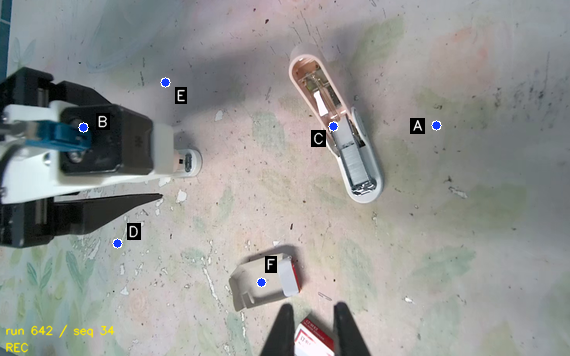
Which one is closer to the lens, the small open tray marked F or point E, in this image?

The small open tray marked F.

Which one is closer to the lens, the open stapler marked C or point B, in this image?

Point B.

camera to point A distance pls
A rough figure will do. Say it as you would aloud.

Seventeen centimetres.

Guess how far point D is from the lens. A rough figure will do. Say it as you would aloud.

Thirty-six centimetres.

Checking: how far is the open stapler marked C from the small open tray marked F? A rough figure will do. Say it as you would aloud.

Fourteen centimetres.

